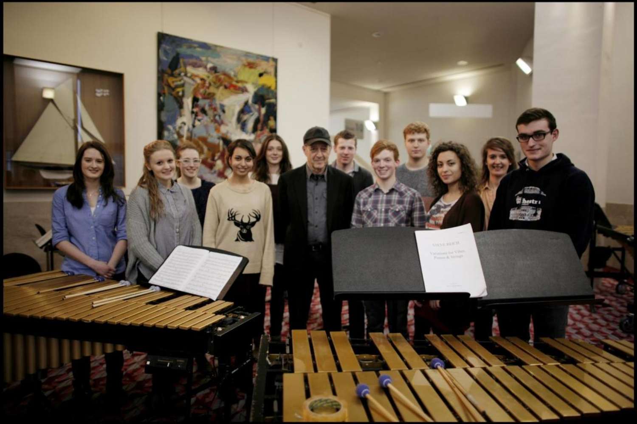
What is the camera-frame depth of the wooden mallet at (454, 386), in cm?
137.0
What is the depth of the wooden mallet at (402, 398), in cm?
127.3
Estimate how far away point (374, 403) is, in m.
1.254
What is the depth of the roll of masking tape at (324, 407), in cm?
121.2
